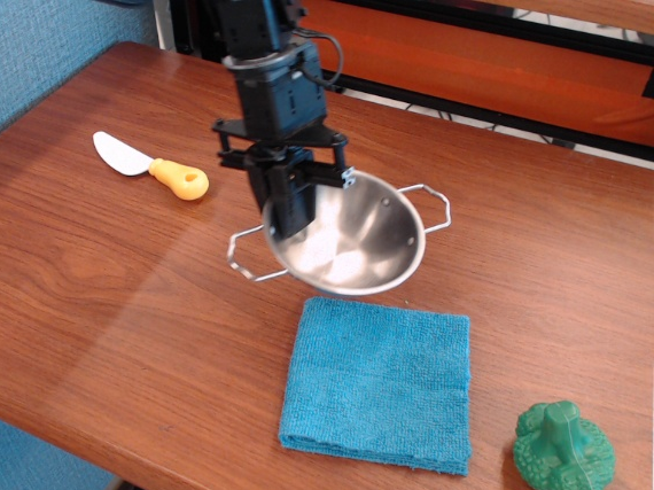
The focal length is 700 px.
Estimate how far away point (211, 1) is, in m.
0.373
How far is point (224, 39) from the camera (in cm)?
38.8
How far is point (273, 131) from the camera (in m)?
0.394
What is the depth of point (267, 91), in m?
0.380
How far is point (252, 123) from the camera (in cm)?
40.2
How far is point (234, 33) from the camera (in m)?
0.372
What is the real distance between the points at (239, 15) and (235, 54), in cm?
2.1
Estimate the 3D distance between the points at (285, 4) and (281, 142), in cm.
7.3
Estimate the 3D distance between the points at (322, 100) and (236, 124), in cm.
5.7
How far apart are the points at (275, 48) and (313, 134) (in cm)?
5.0
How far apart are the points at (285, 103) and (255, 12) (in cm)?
5.1
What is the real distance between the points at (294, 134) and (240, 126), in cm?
4.7
